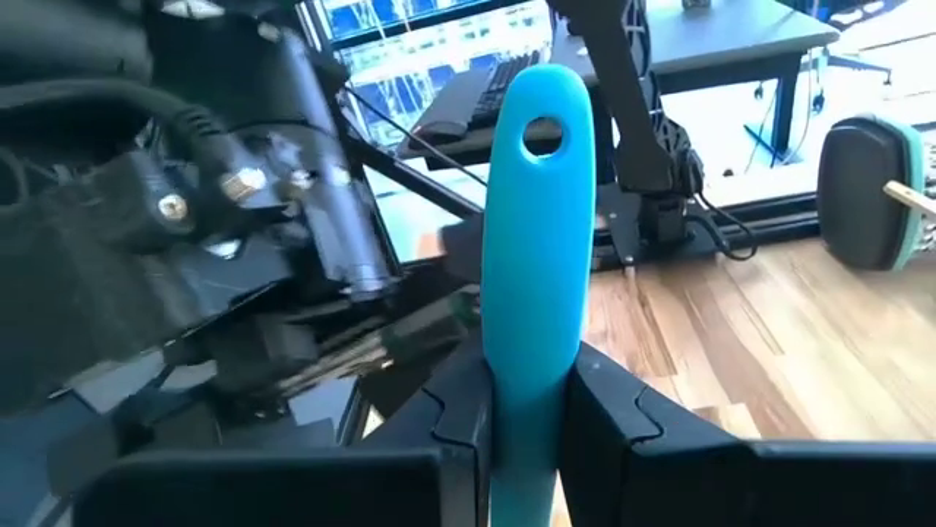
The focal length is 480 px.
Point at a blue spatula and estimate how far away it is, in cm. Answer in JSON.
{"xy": [541, 188], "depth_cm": 7.2}
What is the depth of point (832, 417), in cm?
38.8
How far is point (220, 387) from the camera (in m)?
0.151
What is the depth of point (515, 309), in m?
0.079
